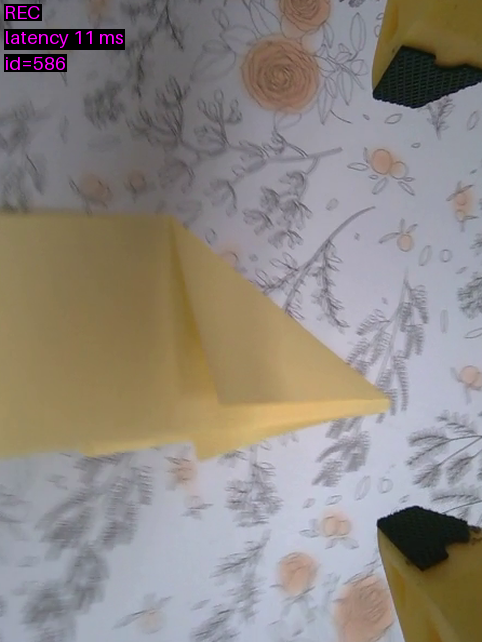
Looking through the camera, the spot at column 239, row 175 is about 19.8 centimetres away.
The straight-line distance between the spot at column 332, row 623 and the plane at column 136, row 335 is 15.8 centimetres.
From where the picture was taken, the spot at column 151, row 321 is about 18.6 centimetres away.
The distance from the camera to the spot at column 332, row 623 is 19.4 centimetres.
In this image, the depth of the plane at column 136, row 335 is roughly 18.5 centimetres.
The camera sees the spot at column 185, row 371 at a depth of 18.5 centimetres.
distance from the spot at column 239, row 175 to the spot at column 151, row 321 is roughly 8.0 centimetres
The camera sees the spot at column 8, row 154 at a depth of 18.1 centimetres.
